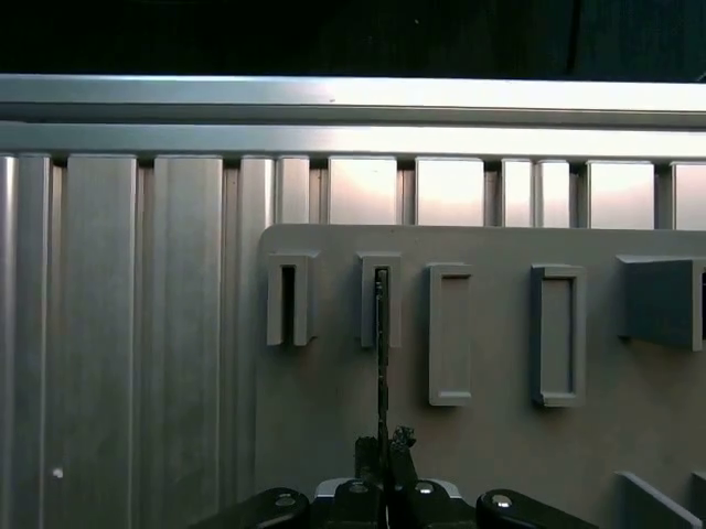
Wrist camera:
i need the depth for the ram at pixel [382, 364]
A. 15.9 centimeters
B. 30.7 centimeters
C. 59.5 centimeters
A.
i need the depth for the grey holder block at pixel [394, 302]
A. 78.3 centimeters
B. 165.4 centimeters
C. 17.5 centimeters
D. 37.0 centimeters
C.
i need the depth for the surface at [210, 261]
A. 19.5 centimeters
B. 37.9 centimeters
A.
